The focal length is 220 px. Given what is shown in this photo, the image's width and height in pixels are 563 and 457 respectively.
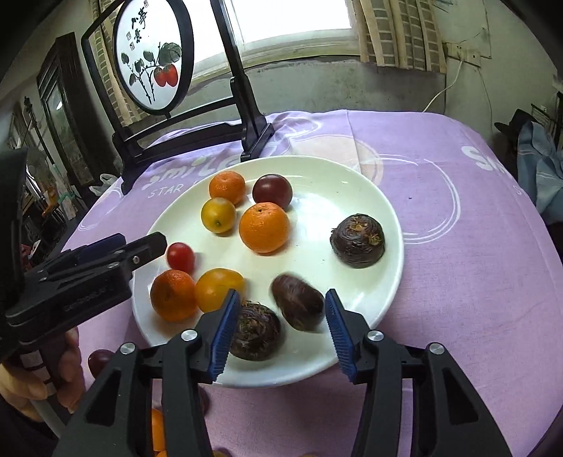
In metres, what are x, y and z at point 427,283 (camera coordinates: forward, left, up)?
(0.144, -0.116, -0.036)

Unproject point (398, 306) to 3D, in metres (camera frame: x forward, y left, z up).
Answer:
(0.142, -0.087, -0.051)

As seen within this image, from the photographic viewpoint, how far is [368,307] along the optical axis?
0.131 metres

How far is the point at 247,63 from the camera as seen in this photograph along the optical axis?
70.8 cm

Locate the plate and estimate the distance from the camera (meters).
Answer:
[387,288], 0.128 meters

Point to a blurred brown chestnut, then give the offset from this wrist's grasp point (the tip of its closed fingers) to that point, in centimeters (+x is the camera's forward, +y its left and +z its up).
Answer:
(297, 302), offset (-0.3, -0.8, -0.2)

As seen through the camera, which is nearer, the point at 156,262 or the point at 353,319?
the point at 353,319

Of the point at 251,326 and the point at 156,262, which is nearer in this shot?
the point at 251,326

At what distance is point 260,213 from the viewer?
0.599ft

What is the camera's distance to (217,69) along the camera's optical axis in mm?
738

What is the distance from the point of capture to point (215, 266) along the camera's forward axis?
20.3 centimetres

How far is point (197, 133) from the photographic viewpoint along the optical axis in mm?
365

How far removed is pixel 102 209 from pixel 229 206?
408 mm

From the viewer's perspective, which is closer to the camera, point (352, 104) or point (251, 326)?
point (251, 326)

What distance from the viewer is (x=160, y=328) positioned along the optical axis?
0.483 feet

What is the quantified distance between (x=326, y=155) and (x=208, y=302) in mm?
242

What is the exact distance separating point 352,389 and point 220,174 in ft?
0.823

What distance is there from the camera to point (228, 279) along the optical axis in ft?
0.492

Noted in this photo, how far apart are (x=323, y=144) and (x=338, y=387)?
30.9cm
